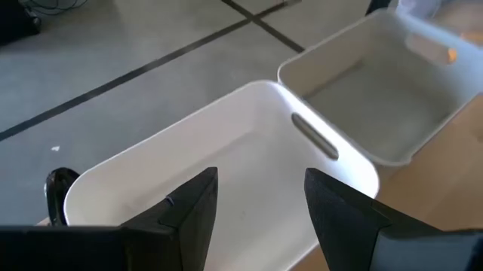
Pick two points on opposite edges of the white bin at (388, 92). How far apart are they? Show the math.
Actual span: about 16.3 cm
Opposite edges: (343, 29), (441, 126)
Span in the image = sqrt((441 - 343)^2 + (126 - 29)^2) = 138 px
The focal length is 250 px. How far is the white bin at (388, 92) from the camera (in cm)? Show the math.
Depth = focal length * actual span / span in the image = 250 * 16.3 / 138 = 29.5 cm
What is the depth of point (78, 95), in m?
1.527
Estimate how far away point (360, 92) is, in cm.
31.9
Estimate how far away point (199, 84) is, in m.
1.535
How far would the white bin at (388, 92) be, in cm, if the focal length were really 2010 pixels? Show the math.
Depth = focal length * actual span / span in the image = 2010 * 16.3 / 138 = 237.4 cm
